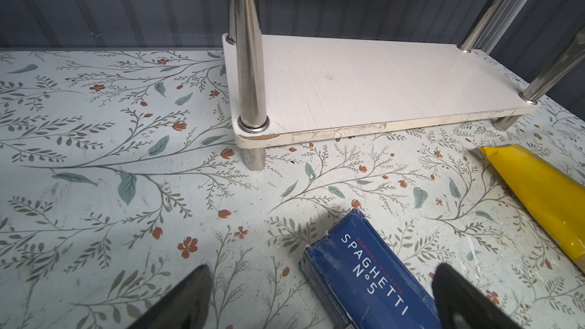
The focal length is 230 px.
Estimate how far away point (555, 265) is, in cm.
26.7
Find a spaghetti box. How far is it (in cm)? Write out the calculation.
Pixel: (381, 307)
Endpoints: (339, 327), (409, 271)
Size in the image = sqrt((409 - 339)^2 + (327 - 271)^2) = 90 px
Real size: about 7.1 cm
Distance from the camera = focal length * real size / size in the image = 230 * 7.1 / 90 = 18.1 cm
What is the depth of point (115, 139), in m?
0.26
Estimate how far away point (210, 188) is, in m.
0.24
